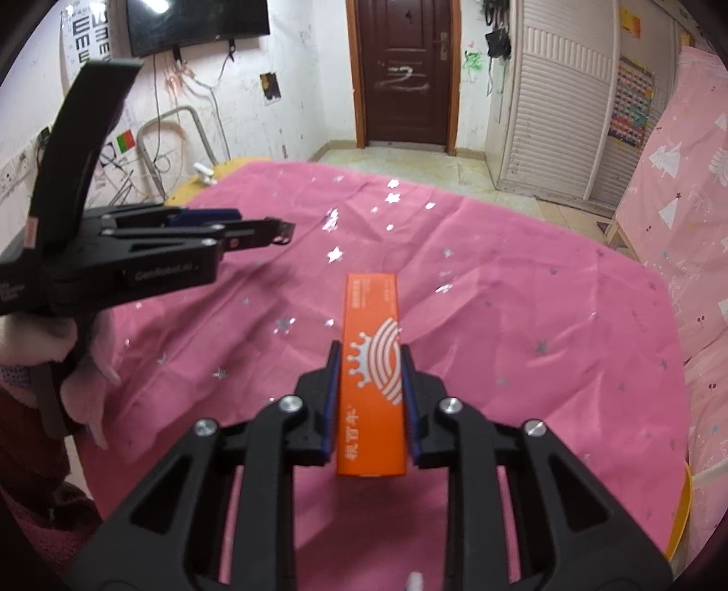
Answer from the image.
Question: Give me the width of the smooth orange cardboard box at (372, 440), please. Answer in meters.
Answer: 0.021

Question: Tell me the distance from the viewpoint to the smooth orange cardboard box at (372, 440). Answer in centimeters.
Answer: 8.2

